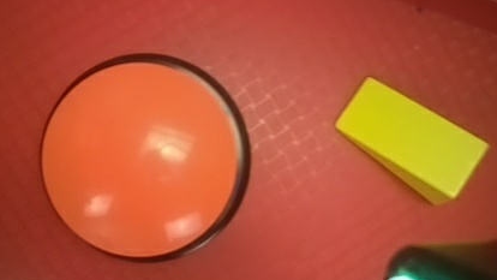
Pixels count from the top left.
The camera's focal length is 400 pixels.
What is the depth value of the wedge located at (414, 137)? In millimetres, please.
Somewhere near 178 millimetres.
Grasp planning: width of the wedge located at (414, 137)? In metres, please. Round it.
About 0.03 metres across.
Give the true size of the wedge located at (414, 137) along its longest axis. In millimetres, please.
It's about 63 millimetres long.
